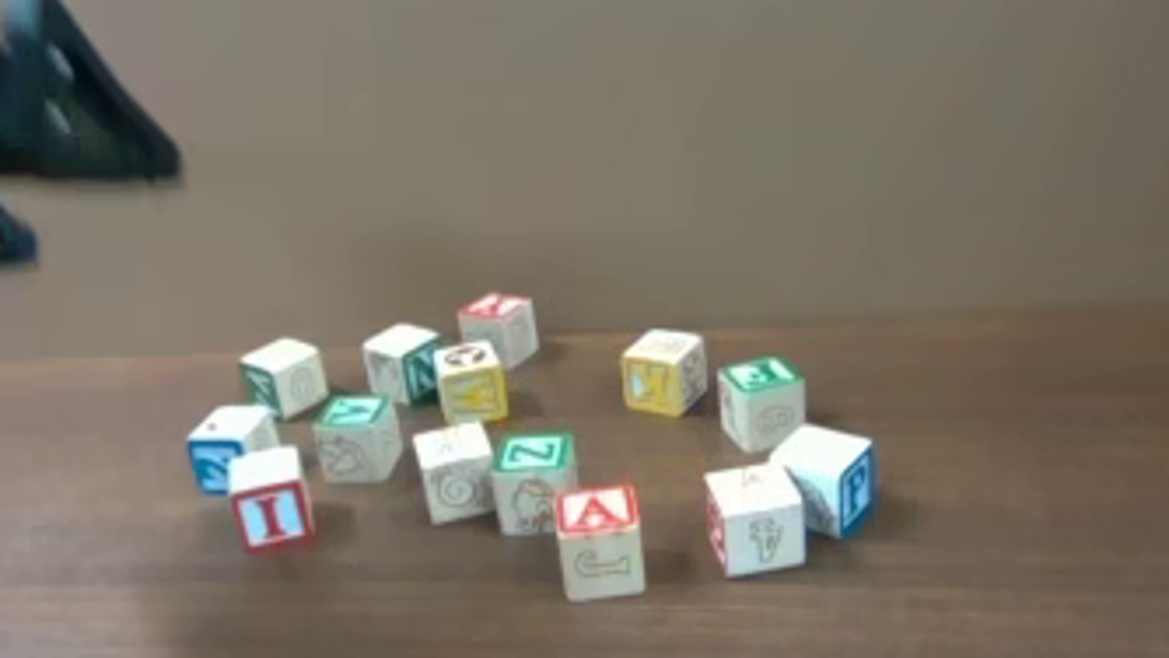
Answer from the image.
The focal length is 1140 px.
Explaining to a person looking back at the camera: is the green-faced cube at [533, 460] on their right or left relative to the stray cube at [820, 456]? right
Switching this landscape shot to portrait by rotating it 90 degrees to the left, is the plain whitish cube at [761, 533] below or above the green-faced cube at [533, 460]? above
